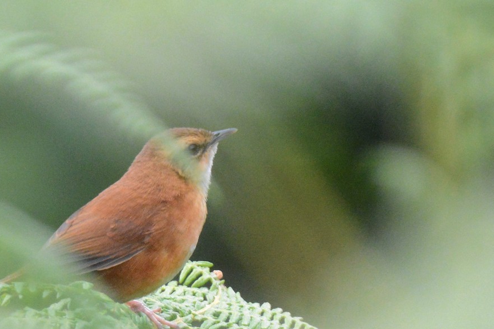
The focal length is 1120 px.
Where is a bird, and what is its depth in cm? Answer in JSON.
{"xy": [143, 220], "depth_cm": 42.3}
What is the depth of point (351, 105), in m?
0.539
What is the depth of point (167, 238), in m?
0.417
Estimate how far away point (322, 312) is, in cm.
52.1
